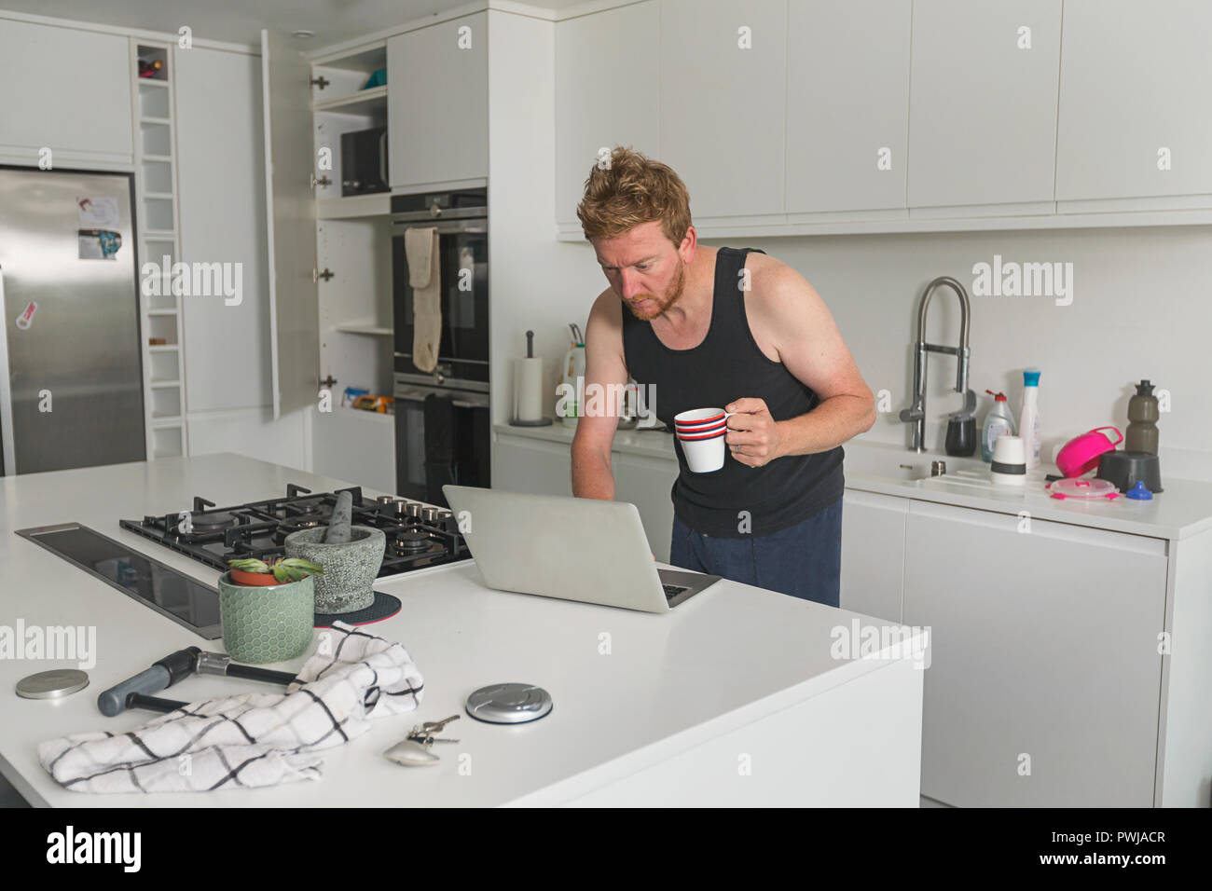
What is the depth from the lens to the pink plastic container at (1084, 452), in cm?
268.6
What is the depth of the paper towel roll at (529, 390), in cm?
377.7
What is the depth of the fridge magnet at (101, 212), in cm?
427.0
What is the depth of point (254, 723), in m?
1.05
